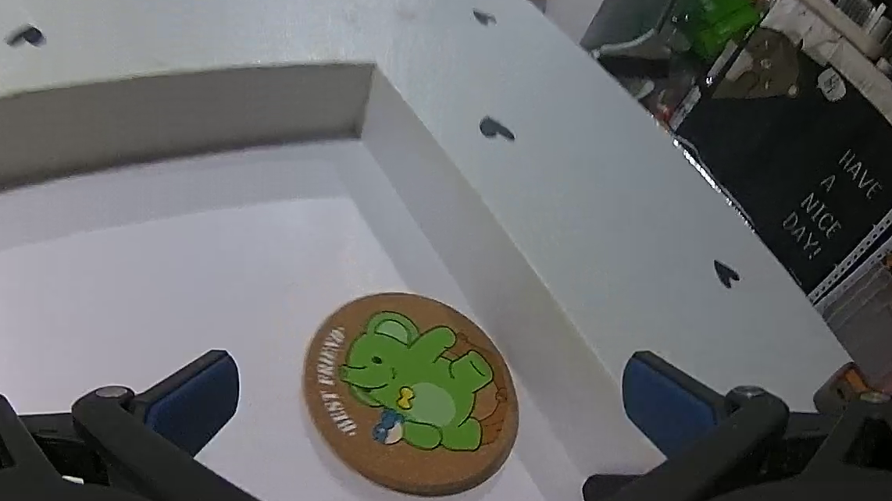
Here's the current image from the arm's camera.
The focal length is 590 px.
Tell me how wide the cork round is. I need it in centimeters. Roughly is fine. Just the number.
10

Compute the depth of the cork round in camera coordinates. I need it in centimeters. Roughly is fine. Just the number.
24

